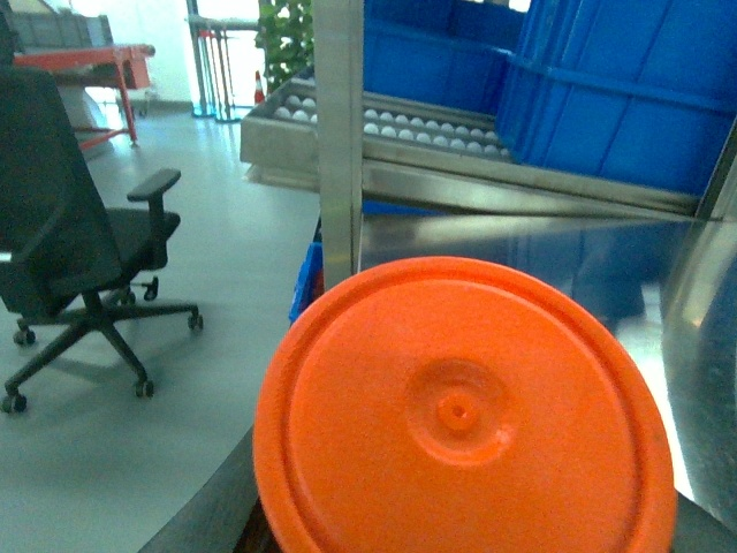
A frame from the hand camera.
Input: The orange capacitor at pixel (461, 415) — depth?
Output: 6.6 cm
Input: the point at (542, 500) or the blue bins at pixel (623, 104) nearer to camera
Output: the point at (542, 500)
Input: Hey, which is nearer the camera, the point at (418, 477) or the point at (647, 63)?
Output: the point at (418, 477)
Input: Compute the depth of the point at (568, 40) in camera coordinates.
Output: 70.8 cm
Input: What's the range from the camera to the point at (605, 95)?
Output: 73.9 cm
Input: Tell me the distance from the camera to the point at (402, 360).
Output: 6.7 cm
Input: Please give distance of the orange capacitor at pixel (461, 415) from the blue bins at pixel (623, 104).
Output: 84.0 cm
Input: What's the camera's distance to the point at (456, 53)?
Output: 113.2 cm
